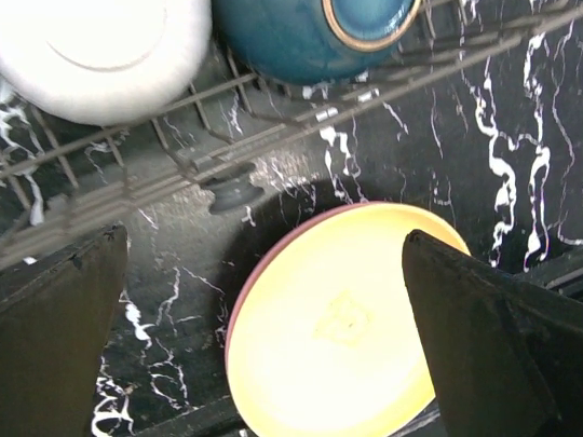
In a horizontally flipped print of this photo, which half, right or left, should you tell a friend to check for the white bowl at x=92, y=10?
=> right
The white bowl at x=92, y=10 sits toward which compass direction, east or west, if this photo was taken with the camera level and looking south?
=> east
